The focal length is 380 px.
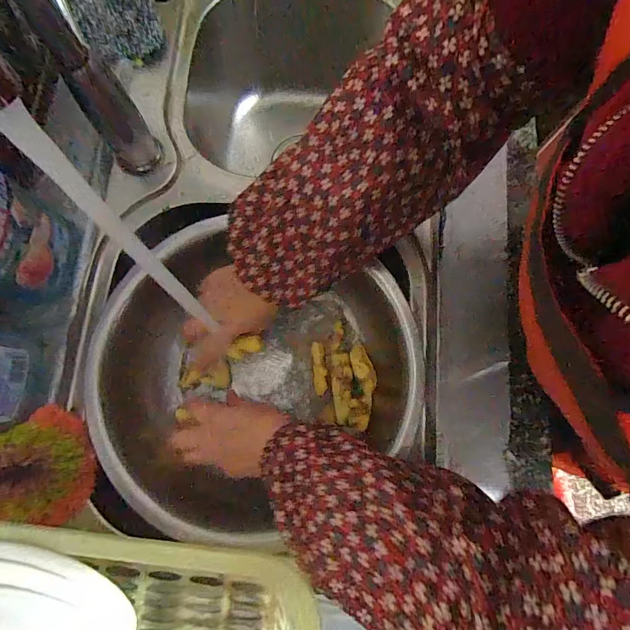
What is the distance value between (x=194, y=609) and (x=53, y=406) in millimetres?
228

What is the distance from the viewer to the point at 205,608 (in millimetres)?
337

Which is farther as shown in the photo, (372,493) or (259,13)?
(259,13)

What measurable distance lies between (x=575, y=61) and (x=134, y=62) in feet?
1.497

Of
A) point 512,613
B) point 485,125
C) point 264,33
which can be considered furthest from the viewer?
point 264,33

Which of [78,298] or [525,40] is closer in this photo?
[525,40]

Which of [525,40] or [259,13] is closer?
[525,40]

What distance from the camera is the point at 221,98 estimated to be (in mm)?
656

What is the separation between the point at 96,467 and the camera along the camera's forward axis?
374 mm

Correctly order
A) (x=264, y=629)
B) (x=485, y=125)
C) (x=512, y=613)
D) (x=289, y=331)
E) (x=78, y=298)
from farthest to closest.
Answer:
(x=289, y=331), (x=78, y=298), (x=264, y=629), (x=485, y=125), (x=512, y=613)

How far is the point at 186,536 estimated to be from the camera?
36.5cm

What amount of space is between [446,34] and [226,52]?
0.479 m

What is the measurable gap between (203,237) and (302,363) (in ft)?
0.641

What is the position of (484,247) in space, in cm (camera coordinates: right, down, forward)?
(18.0, -7.2, 40.3)

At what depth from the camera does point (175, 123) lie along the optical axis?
45.0 cm

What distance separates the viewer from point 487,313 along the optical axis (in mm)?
397

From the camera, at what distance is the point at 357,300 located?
0.488m

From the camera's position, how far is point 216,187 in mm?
440

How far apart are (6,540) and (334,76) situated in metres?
0.727

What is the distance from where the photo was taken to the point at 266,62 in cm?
60.8

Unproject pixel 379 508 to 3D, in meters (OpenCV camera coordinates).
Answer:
(0.042, 0.127, 0.248)

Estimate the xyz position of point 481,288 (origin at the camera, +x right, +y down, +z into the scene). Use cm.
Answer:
(17.7, -2.8, 40.1)

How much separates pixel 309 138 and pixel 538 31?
0.515 ft
